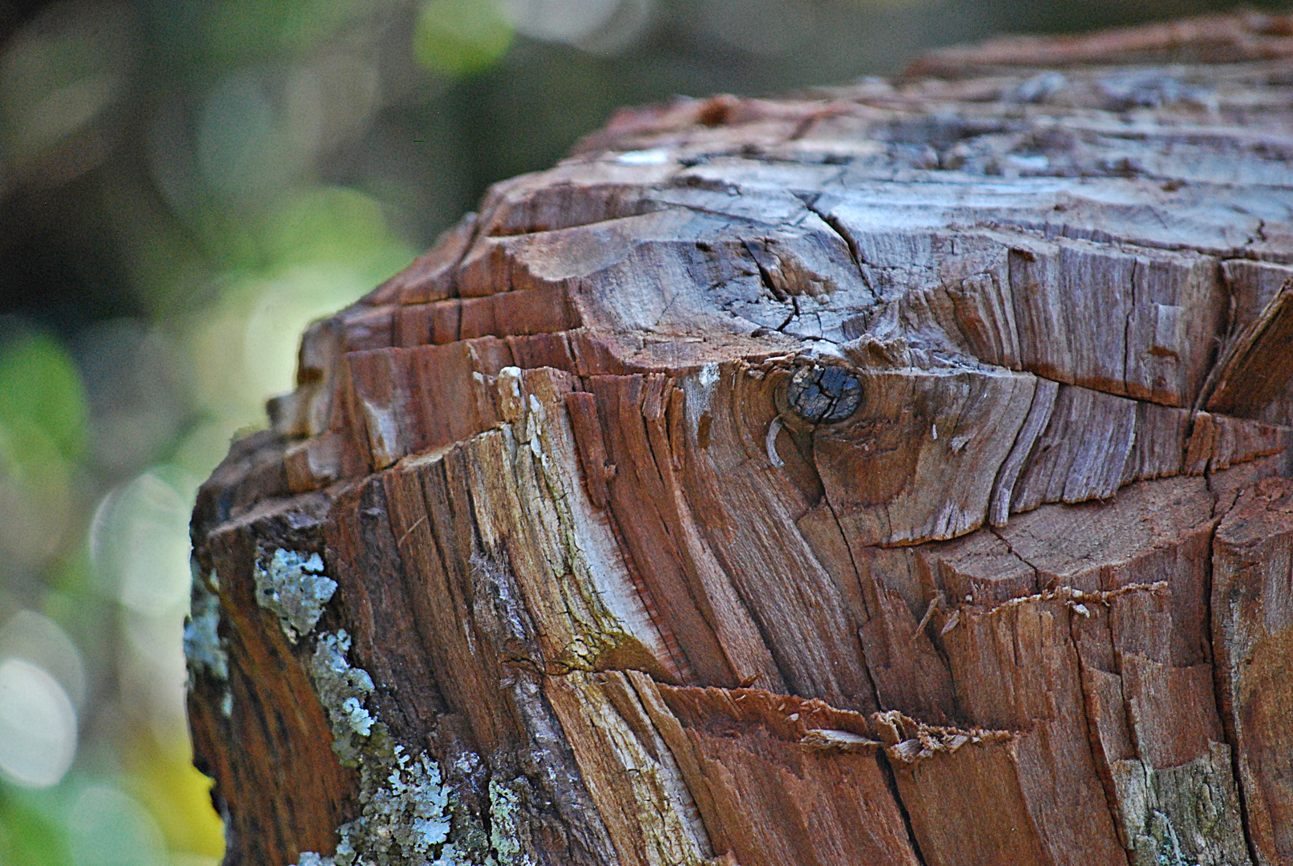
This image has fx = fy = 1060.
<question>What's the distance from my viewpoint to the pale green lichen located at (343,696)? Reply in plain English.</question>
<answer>Around 24.8 centimeters.</answer>
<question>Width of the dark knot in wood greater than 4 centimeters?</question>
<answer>Nope</answer>
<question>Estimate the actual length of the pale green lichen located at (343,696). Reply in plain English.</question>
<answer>That's around 3.1 centimeters.</answer>
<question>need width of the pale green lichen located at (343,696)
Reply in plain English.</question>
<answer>Maybe 1.3 centimeters.</answer>
